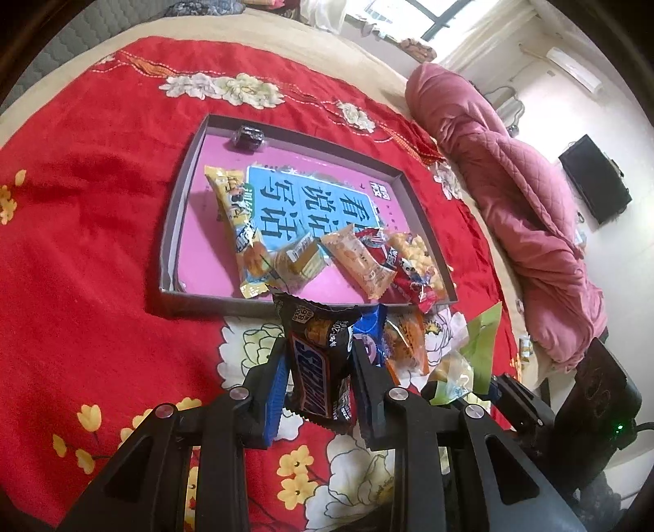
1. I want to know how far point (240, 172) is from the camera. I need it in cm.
approximately 20.7 cm
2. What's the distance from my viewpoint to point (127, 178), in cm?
approximately 16.4 cm
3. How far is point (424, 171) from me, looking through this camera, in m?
approximately 0.478 m
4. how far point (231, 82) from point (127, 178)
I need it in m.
approximately 0.276 m
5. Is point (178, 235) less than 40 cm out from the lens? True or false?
true
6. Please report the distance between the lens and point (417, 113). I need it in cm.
approximately 67.8 cm
